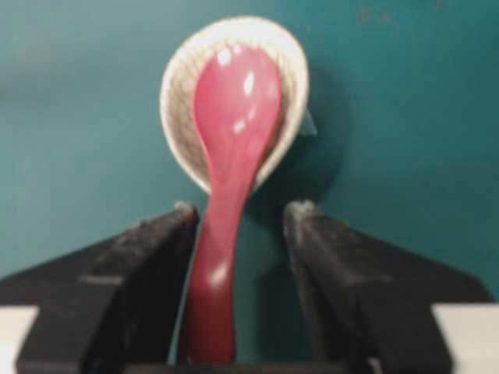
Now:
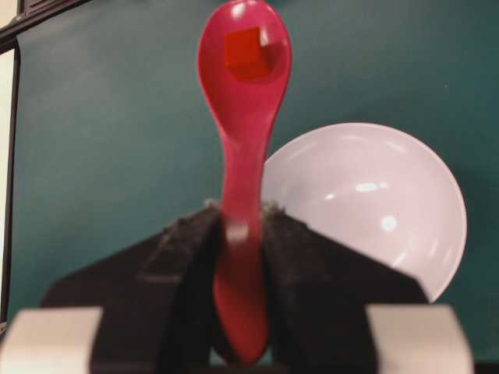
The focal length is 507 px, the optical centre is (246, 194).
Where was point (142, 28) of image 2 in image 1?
out of view
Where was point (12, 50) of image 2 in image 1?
out of view
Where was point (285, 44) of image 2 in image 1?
moved
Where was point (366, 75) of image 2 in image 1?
out of view
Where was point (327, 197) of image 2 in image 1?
out of view
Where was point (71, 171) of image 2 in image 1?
out of view
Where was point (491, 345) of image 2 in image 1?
out of view
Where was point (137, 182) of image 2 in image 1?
out of view
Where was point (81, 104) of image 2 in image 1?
out of view
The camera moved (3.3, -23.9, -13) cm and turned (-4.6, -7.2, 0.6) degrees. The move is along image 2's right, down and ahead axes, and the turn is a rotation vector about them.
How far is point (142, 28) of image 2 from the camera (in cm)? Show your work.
In image 1: out of view, so can't triangulate
Estimated depth ~ 58.3 cm
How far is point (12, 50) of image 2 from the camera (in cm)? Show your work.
In image 1: out of view, so can't triangulate
Estimated depth ~ 64.7 cm
